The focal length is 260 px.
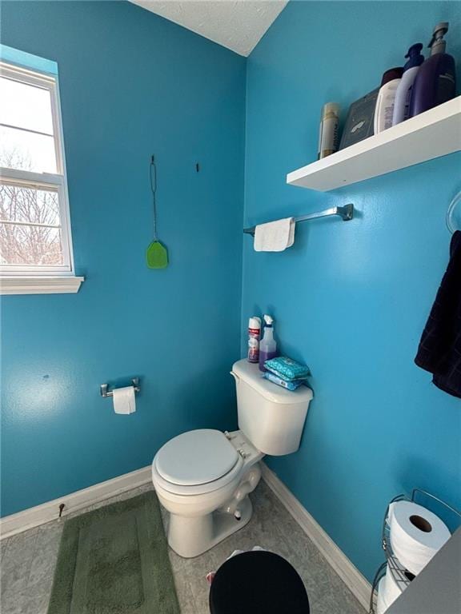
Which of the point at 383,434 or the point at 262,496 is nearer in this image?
the point at 383,434

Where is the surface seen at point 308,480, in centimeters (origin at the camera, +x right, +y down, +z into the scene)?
(39, 87, 130)

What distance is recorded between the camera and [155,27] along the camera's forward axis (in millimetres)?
1257

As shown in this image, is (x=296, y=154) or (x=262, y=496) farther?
(x=262, y=496)

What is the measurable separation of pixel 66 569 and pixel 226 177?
2.08 m

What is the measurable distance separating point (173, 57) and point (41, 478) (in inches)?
88.4

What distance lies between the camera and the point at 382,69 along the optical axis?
86 centimetres

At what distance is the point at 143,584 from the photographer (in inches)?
42.7

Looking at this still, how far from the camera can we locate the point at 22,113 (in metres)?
1.18

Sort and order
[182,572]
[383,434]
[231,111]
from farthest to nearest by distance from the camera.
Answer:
[231,111] → [182,572] → [383,434]

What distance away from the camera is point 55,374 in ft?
4.15

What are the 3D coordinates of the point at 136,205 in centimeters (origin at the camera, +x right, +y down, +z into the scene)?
(-48, -52, 132)

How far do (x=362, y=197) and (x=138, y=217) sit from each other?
1.04 m

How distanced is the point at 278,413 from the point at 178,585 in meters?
0.82

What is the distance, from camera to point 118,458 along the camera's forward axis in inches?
58.7

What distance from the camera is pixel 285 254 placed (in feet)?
4.33

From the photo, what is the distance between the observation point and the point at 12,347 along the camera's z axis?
1.16 m

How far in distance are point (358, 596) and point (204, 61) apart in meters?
2.61

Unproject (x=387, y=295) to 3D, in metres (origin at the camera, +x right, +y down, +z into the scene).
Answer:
(0.54, -0.04, 0.88)

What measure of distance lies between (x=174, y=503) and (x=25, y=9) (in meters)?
2.08

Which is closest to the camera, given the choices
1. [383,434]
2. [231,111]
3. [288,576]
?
[288,576]

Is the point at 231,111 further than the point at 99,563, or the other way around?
the point at 231,111

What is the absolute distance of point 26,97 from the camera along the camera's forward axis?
1.18 meters
